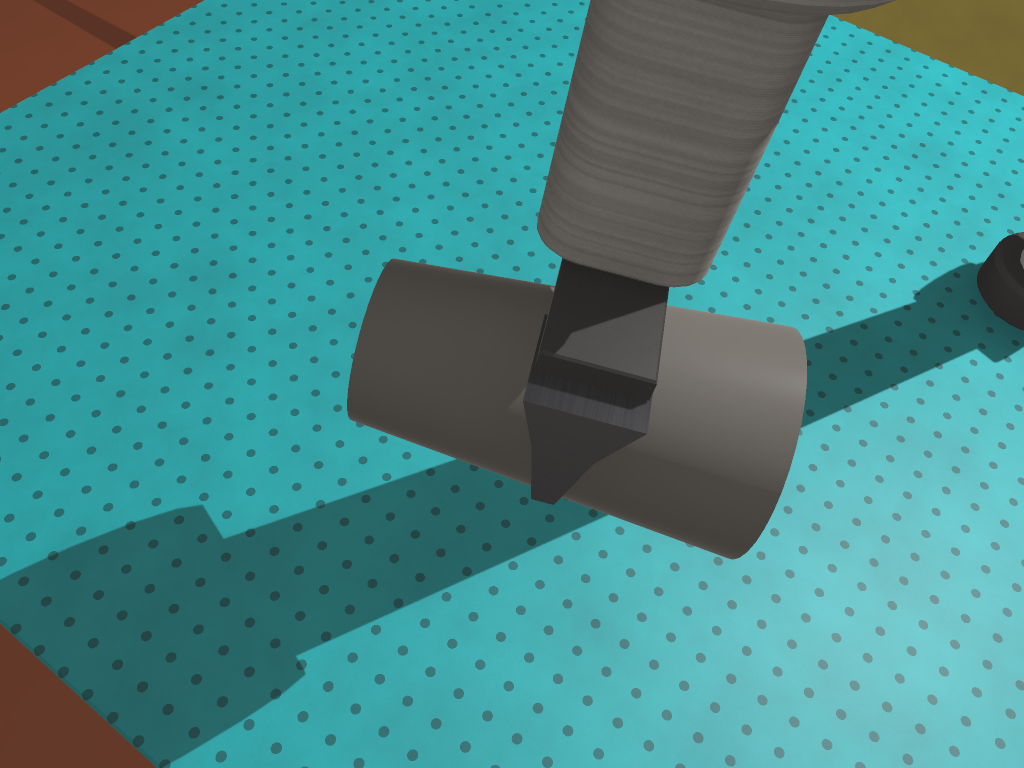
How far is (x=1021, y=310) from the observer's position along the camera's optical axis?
0.667 meters

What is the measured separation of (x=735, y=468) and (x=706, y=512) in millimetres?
15

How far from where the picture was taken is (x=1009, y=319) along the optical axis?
2.226 ft

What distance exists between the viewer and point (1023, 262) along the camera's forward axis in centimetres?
67.3

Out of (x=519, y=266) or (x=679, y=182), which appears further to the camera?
(x=519, y=266)

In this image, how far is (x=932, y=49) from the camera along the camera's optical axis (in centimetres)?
106.2

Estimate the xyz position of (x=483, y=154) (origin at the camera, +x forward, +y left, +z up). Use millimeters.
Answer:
(758, 25, 201)

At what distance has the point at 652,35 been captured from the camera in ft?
0.437

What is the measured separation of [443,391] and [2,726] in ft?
4.256

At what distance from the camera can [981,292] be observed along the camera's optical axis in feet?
2.282

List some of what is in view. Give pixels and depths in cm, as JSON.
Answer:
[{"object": "cup", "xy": [668, 481], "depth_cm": 21.5}]

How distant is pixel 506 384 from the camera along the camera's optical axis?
0.215 m

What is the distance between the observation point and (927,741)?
0.495 m

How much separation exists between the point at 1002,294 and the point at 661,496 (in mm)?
580

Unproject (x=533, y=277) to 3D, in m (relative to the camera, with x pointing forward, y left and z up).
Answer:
(0.679, -0.017, 0.084)

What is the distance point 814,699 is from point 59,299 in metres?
0.579

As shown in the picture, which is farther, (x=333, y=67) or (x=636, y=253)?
(x=333, y=67)
